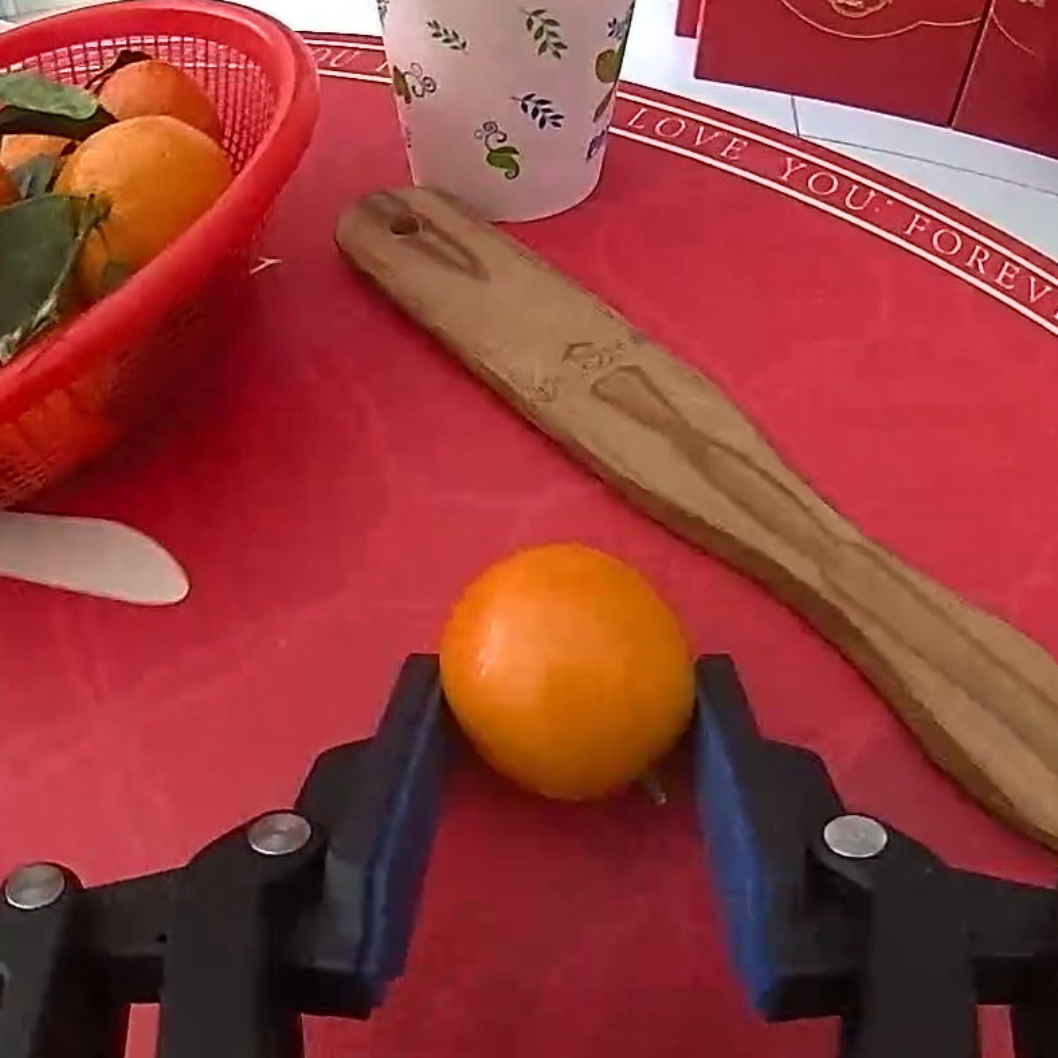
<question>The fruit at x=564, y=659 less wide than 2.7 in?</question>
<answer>Yes.</answer>
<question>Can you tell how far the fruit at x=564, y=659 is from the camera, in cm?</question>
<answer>Somewhere near 10.1 cm.</answer>
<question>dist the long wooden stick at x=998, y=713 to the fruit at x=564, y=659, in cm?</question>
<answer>I'd say 7.6 cm.</answer>
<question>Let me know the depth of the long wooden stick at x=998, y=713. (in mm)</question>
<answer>Somewhere near 120 mm.</answer>
